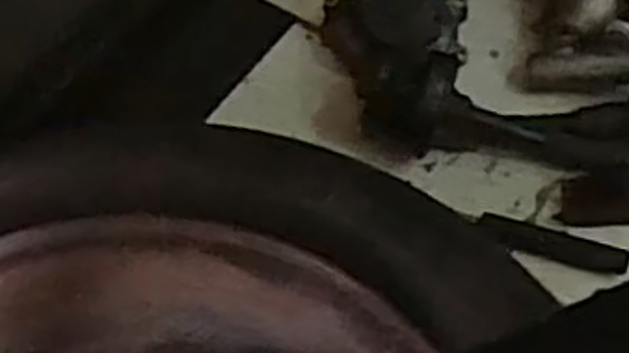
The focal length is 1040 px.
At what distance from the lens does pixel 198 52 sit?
84.8 cm

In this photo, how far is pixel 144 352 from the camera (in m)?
0.60

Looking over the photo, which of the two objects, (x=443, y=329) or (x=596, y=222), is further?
(x=596, y=222)

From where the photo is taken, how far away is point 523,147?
762 mm

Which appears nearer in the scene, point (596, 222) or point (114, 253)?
point (114, 253)

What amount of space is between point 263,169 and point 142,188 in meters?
0.07

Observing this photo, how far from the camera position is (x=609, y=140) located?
0.76 m

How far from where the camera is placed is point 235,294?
0.56 metres

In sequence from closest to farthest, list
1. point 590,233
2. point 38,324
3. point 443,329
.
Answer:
point 443,329
point 38,324
point 590,233

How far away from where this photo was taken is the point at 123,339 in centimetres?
59.2

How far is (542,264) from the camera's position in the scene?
2.329ft

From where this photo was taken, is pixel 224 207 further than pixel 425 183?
No

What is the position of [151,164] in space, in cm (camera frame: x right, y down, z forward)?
(-8.9, -0.7, 56.4)

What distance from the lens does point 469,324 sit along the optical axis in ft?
1.73

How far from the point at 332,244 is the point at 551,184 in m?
0.27

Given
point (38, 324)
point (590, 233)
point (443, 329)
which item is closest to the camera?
point (443, 329)

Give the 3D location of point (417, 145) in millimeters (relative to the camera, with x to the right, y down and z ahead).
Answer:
(79, -23, 791)

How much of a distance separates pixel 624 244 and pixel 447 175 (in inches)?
5.35

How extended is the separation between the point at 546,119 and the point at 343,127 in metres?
0.15

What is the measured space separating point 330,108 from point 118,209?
0.920ft

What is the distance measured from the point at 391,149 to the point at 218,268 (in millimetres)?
274

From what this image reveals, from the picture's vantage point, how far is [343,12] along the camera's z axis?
77.1 cm

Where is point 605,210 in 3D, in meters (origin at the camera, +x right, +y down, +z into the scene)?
(0.206, 0.024, 0.735)
